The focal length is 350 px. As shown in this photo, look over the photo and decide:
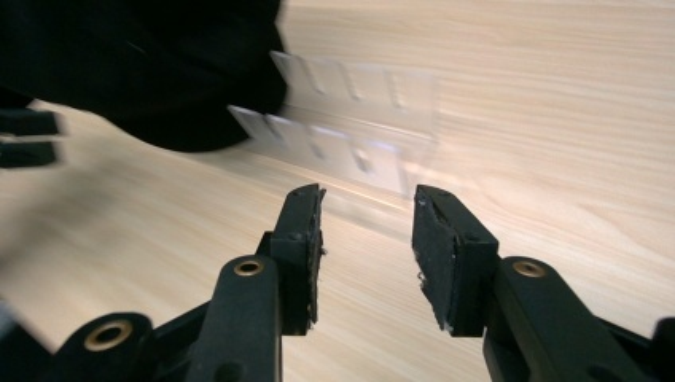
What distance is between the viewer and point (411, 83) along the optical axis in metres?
0.315

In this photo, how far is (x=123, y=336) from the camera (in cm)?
5.5

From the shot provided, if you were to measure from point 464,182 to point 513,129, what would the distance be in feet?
0.208

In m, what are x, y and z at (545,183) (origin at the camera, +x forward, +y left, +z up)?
(0.250, -0.151, 0.005)

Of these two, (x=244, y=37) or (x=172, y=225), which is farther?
(x=172, y=225)

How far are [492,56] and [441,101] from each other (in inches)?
2.74

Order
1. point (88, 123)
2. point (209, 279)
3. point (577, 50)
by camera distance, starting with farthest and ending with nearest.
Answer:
1. point (88, 123)
2. point (577, 50)
3. point (209, 279)

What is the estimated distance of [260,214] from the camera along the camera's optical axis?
11.72 inches

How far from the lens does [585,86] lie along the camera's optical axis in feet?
0.927

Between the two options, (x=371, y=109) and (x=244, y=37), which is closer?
(x=244, y=37)

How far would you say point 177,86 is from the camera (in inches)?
9.01

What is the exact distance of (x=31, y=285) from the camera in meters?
0.321

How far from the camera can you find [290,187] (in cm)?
30.4

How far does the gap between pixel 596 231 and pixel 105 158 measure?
1.526 ft

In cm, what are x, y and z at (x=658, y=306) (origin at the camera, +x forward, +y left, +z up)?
(19.8, -18.4, -6.7)

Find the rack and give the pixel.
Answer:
(351, 134)

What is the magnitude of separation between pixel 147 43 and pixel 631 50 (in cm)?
37.3

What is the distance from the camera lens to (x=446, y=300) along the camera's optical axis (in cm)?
7.9
